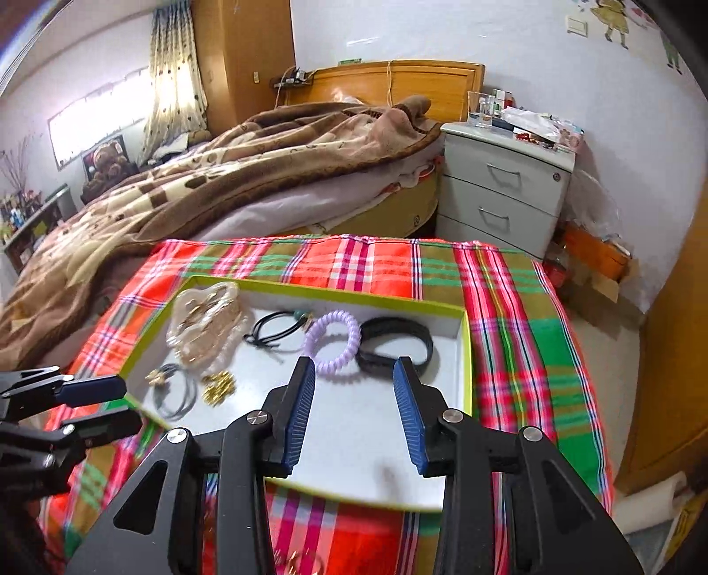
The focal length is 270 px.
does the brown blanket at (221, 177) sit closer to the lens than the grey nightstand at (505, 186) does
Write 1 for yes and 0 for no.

1

